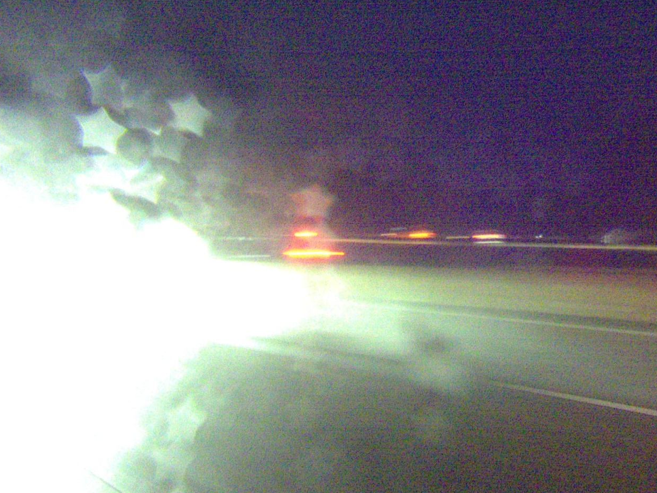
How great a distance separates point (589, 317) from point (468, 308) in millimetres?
2426

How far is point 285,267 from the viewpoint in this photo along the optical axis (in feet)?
51.2

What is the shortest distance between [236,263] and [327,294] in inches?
181

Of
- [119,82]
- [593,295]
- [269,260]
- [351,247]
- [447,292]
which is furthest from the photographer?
[351,247]

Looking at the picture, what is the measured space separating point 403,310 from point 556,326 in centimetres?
345

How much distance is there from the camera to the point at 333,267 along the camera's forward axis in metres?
14.1

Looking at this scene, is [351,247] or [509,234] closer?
[351,247]

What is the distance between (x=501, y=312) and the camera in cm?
1050

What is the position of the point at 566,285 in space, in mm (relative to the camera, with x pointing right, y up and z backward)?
(4544, -729, -9897)

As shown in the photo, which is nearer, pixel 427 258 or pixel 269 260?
pixel 427 258

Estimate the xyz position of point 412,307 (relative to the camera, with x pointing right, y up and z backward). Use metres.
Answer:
(1.78, -1.25, -11.07)

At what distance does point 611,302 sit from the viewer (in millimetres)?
9284

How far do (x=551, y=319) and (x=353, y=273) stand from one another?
5.26 m

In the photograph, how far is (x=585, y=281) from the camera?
9.65 metres

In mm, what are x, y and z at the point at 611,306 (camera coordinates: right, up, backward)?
(5076, -1049, -9302)

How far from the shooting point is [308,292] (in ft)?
46.9

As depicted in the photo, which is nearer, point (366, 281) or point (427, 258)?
point (366, 281)

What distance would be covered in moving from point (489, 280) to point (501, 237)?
38.7 metres

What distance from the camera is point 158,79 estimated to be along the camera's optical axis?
153 cm

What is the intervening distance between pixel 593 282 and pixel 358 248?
17.1 m

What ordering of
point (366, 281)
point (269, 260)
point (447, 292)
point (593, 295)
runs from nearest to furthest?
point (593, 295)
point (447, 292)
point (366, 281)
point (269, 260)

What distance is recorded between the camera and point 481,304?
10911 mm

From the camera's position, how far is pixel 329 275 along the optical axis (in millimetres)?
14270
